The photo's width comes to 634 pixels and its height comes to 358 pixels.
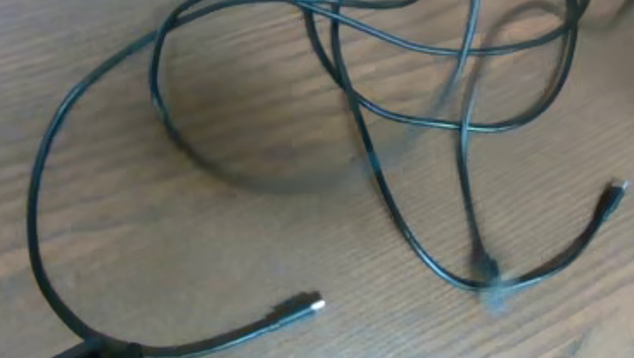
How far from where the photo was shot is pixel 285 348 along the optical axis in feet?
1.049

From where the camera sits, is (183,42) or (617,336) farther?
(183,42)

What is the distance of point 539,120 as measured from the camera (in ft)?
1.209

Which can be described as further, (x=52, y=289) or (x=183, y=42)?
(x=183, y=42)

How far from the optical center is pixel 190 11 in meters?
0.379

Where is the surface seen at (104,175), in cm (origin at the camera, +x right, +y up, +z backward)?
(-12.0, 0.2, -34.5)

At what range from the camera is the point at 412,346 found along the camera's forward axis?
322mm

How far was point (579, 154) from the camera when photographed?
1.189ft

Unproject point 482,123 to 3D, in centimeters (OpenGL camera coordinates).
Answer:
(11.2, 3.7, -36.5)

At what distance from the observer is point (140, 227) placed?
337 millimetres

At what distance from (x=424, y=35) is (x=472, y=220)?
13.4 centimetres

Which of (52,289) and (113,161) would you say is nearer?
(52,289)

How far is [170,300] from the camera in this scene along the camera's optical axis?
32.6 cm

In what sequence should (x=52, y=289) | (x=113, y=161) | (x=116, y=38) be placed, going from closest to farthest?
(x=52, y=289), (x=113, y=161), (x=116, y=38)

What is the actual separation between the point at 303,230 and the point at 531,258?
0.144m

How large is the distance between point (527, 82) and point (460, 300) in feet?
0.528

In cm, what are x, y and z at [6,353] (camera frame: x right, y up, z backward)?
(-15.7, -8.9, -31.5)

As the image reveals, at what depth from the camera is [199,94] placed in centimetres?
36.2

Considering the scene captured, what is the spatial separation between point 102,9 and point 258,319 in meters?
0.218

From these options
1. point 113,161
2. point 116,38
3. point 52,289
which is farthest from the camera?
point 116,38

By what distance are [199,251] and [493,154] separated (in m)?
0.192

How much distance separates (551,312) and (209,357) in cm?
20.2

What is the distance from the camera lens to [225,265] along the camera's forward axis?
13.08 inches
